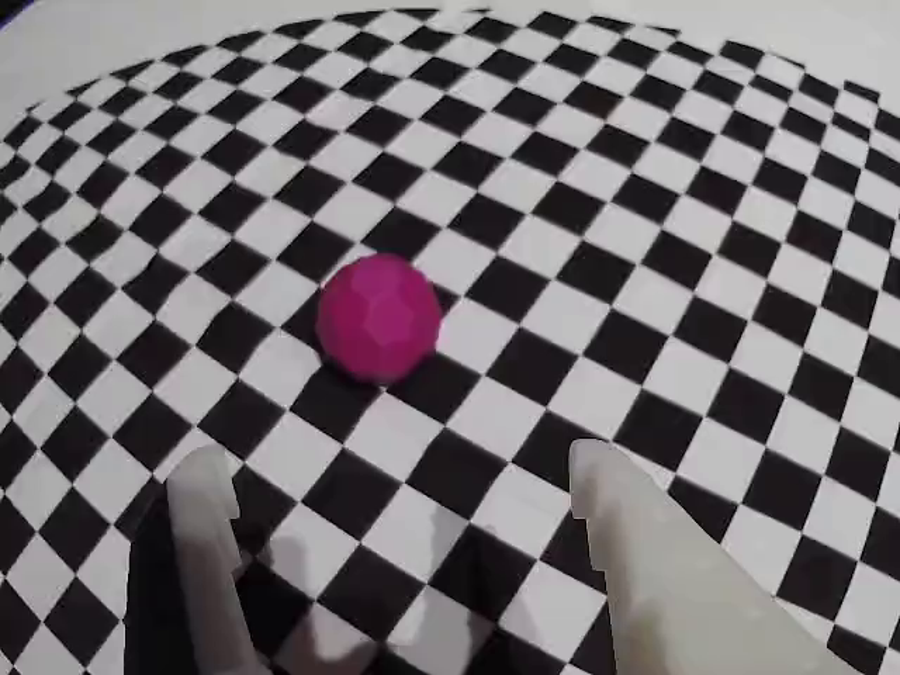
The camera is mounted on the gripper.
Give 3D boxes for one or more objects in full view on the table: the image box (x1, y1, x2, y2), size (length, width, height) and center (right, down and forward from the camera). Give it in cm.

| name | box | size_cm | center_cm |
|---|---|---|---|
| magenta ball | [316, 255, 442, 384] | [3.1, 2.8, 3.2] | [-1.9, 0.0, 20.8] |

